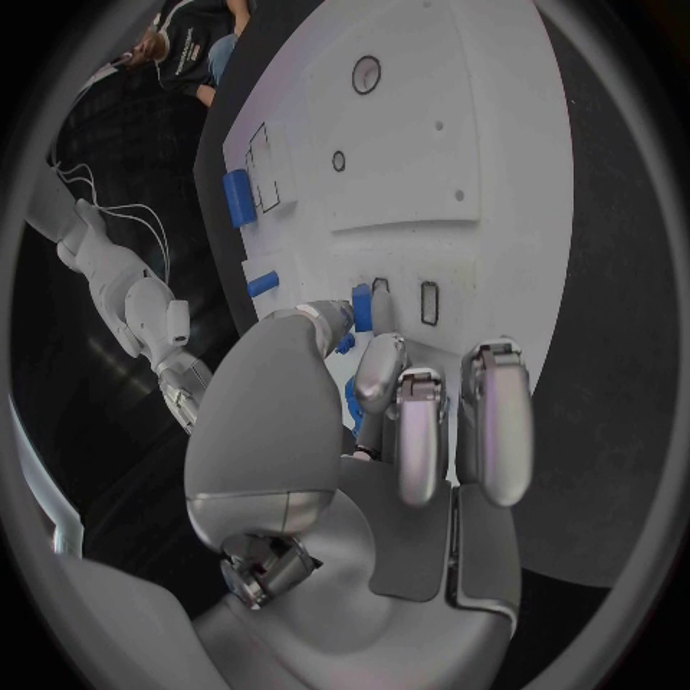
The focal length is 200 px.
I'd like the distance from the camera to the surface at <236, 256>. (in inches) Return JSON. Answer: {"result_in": 14.0}
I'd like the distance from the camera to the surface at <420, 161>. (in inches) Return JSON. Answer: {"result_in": 3.2}
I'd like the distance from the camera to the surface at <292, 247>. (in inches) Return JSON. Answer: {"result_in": 7.9}
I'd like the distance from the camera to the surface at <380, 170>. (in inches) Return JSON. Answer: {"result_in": 3.9}
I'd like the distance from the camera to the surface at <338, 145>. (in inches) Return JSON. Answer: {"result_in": 4.2}
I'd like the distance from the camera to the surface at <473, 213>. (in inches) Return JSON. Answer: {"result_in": 3.0}
